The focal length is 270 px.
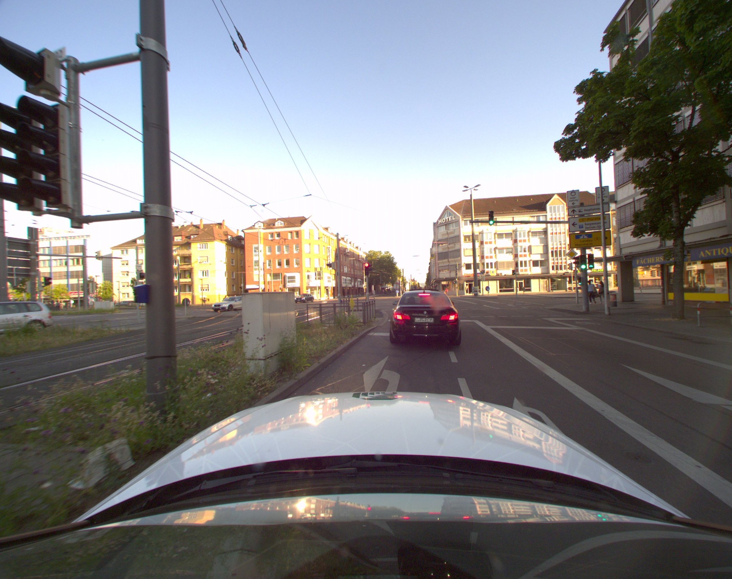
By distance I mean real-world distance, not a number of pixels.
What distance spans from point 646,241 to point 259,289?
51592 millimetres

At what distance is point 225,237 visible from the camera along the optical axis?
7011 centimetres

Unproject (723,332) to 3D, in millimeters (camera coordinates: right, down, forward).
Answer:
(10289, 1289, 8005)

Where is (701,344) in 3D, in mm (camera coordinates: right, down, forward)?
(8567, 1441, 7094)

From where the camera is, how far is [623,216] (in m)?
19.0

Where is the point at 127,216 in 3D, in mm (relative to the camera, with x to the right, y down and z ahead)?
(-2847, -815, 3196)

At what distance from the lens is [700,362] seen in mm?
5432

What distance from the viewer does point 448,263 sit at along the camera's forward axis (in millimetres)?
60737

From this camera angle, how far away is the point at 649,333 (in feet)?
28.7

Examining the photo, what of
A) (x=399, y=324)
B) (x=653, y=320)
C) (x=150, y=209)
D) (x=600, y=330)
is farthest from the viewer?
(x=653, y=320)

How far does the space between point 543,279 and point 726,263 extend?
176 feet

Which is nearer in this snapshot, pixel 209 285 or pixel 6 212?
pixel 6 212

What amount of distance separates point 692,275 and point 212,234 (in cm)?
7660

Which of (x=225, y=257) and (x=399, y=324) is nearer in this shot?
(x=399, y=324)

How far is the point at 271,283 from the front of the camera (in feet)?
210

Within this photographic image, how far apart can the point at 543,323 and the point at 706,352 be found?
527 cm

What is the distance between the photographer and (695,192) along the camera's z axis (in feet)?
34.2

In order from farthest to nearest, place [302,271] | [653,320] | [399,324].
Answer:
1. [302,271]
2. [653,320]
3. [399,324]

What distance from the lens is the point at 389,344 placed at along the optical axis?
7.47 metres

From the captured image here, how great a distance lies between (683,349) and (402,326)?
6746 mm

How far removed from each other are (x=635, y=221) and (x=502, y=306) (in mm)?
10209

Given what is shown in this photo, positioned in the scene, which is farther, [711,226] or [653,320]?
[711,226]

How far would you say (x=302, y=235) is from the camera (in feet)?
208
